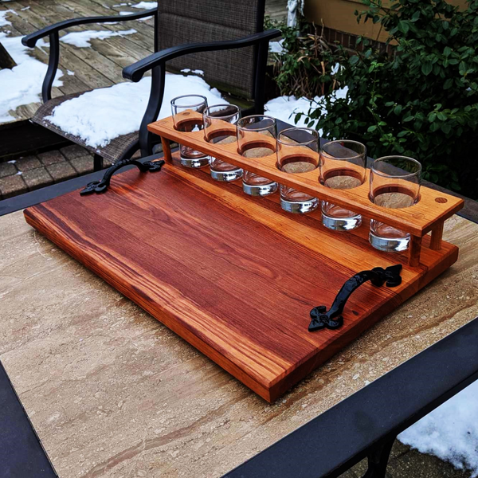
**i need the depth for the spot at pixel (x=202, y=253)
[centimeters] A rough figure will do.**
109 centimeters.

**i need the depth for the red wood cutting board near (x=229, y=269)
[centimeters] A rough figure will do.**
105 centimeters.

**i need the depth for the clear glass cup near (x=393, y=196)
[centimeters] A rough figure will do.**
102 centimeters.

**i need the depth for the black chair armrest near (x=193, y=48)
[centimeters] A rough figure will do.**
177 centimeters.

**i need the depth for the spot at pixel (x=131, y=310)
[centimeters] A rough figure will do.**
105 centimeters.

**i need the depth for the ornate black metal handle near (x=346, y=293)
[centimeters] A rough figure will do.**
94 centimeters.

